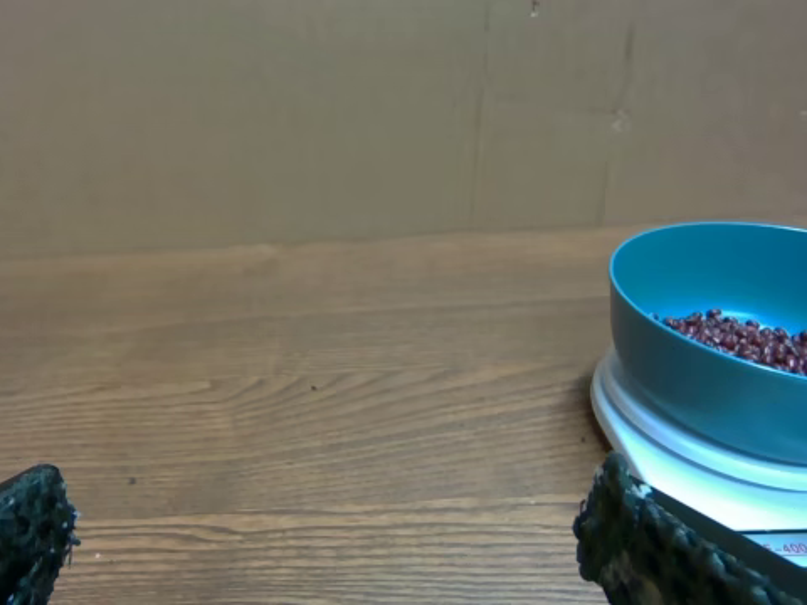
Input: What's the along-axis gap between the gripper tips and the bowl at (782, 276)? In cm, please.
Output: 24.2 centimeters
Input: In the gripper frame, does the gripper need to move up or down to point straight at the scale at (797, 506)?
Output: down
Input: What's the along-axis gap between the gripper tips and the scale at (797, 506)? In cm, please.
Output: 11.9 centimeters
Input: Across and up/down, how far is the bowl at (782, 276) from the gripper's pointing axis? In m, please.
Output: 0.278 meters right / 0.061 meters down
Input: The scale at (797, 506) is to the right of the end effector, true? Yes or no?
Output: yes
